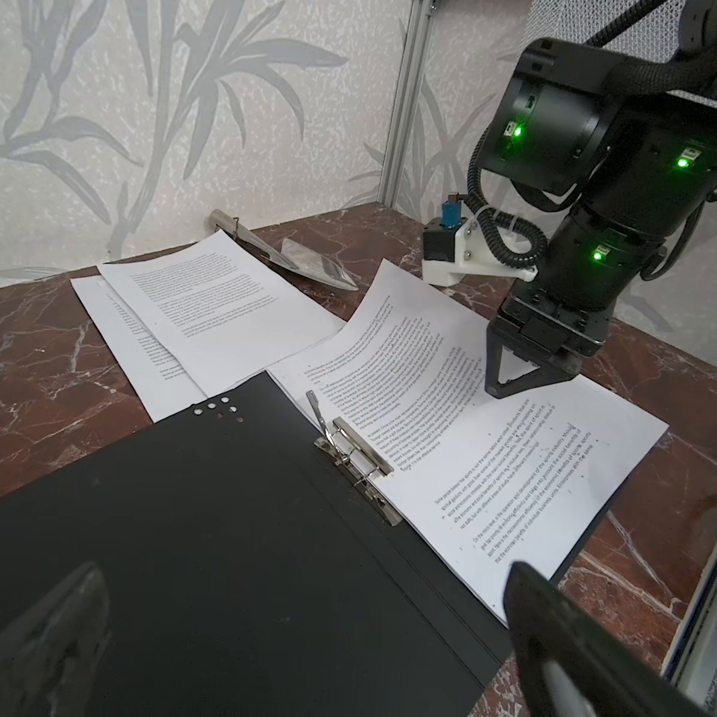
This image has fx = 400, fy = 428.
Q1. Measure the sideways offset of the black folder from the jaws. Report lengths in centimeters.
A1. left 0.9

Q2. Do I correct left or right to get aligned with the metal clip near (360, 479)?
A2. right

Q3. Which direction along the image's vertical axis must the gripper shift to point at the black folder?
A3. down

Q4. how far till the fingertips are even with the metal clip near (360, 479)
Report lengths in centimeters. Digits only.
A4. 20.9

Q5. Operator question: is the sheet near (511, 469) on the right of the gripper?
A5. yes

Q6. how far is the black folder in front of gripper along the direction its pointing
Report lengths in centimeters. Digits only.
A6. 11.5

